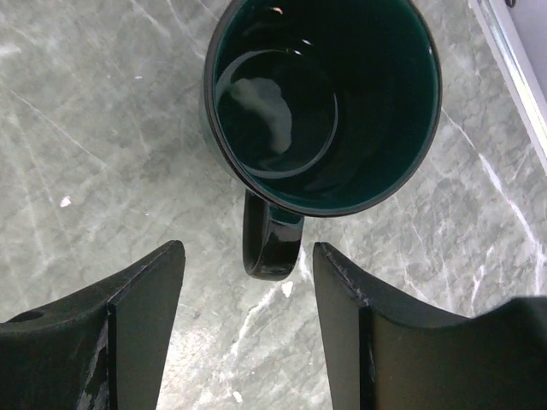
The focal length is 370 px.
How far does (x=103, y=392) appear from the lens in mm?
76

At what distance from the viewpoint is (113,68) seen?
0.615ft

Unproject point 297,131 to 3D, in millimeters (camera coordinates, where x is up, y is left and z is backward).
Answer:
(40, -13, -206)

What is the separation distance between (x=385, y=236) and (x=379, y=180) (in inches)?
4.00

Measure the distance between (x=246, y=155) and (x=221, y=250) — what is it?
5.7 centimetres

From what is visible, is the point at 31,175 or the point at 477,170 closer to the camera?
the point at 31,175

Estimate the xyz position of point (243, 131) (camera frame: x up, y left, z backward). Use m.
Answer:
(0.039, 0.017, -0.200)

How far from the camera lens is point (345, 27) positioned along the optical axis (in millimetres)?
162

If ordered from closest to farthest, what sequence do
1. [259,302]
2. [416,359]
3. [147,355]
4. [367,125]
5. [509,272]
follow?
[416,359] < [147,355] < [367,125] < [259,302] < [509,272]

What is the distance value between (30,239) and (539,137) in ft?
1.08

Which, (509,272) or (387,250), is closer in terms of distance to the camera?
(387,250)

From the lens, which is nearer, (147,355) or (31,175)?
(147,355)

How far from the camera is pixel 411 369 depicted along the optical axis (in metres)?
0.06

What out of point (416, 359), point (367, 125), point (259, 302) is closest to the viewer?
point (416, 359)

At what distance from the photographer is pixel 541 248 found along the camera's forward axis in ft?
0.90

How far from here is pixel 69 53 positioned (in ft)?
0.59

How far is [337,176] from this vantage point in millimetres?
183

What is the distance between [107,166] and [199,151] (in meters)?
0.05

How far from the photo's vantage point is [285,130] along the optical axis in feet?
0.67

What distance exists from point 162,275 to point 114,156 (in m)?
0.10

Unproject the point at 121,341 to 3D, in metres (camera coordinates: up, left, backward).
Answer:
(-0.030, 0.034, -0.081)

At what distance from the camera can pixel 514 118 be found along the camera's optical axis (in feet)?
0.83

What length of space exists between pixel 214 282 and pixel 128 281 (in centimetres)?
12.2
